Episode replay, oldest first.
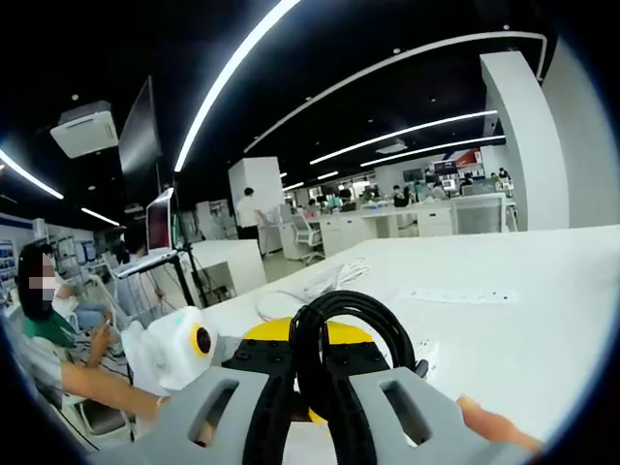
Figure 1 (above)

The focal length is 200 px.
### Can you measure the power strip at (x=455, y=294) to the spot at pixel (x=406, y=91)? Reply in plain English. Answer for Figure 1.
Approximately 3.52 meters.

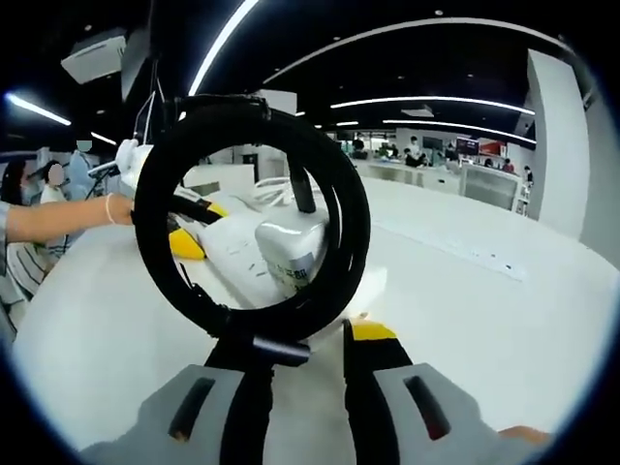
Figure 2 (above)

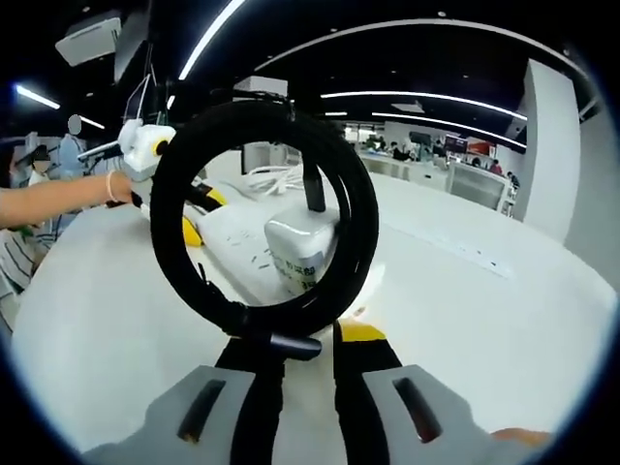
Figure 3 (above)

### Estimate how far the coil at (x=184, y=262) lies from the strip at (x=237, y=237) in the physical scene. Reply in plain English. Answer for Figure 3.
Around 0.13 meters, point to point.

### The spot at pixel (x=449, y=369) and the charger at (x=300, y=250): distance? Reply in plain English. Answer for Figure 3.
roughly 0.14 meters

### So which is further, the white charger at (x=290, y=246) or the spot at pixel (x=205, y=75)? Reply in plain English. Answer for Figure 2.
The spot at pixel (x=205, y=75) is deeper.

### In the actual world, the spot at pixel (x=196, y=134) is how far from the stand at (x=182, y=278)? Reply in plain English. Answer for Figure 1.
It comes to 2.91 meters.

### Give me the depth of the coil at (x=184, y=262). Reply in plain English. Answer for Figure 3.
It's 0.07 meters away.

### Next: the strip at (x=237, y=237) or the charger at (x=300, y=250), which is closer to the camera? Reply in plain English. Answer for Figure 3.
The charger is closer.

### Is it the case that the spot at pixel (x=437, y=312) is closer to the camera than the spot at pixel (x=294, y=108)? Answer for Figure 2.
yes

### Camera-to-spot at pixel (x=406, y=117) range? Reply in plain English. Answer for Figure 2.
I'd estimate 4.29 meters.

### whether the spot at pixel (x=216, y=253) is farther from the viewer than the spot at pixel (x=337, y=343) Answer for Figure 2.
yes

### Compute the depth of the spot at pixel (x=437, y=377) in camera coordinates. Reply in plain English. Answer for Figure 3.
Estimated at 0.09 meters.

